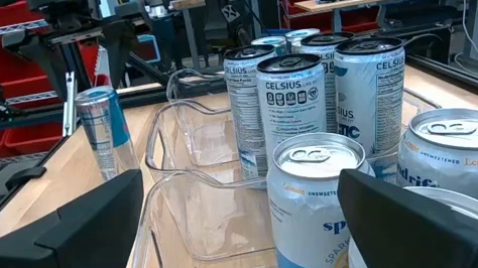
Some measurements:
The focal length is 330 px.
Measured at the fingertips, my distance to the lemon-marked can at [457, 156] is 15 cm.
